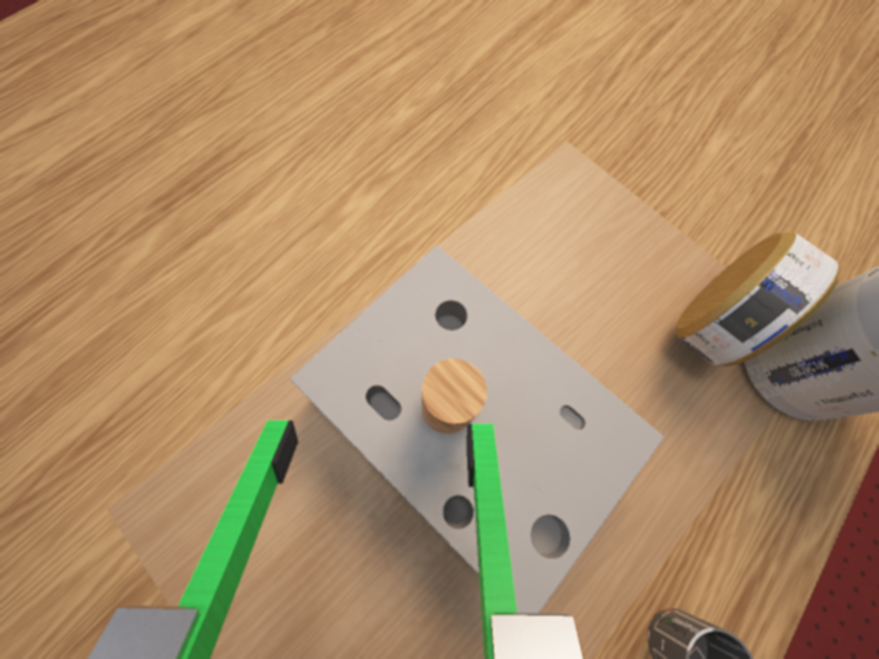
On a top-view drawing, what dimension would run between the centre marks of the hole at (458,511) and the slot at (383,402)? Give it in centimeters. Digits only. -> 6.5
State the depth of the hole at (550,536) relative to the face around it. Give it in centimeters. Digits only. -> 1.4
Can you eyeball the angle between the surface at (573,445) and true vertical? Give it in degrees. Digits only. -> 90
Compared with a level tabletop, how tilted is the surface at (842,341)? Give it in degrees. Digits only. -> 90
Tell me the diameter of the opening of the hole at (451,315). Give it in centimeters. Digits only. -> 1.9
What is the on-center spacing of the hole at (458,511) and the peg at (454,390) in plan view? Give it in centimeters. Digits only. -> 5.1
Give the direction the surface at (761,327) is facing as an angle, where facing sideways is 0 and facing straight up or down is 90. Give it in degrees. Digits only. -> 38
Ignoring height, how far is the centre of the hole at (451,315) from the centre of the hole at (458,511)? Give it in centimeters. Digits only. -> 10.3
